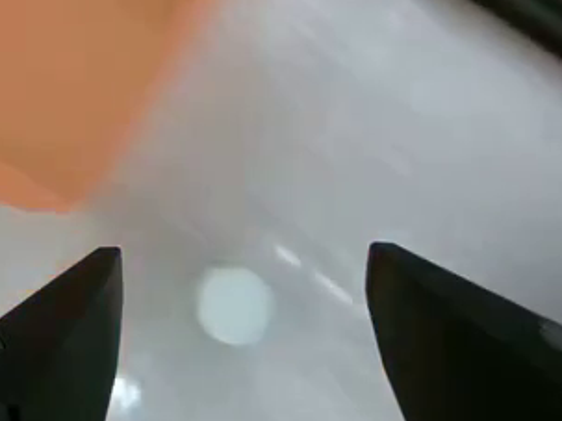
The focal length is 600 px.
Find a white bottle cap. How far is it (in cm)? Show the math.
Location: (236, 305)
Edge pixels: (195, 306), (273, 306)
Span in the image = 273 - 195 = 78 px
Physical span ~ 3.5 cm
Distance from the camera = focal length * physical span / span in the image = 600 * 3.5 / 78 = 26.9 cm
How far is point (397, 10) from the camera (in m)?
0.29
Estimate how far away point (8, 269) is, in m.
0.28
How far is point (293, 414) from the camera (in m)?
0.27
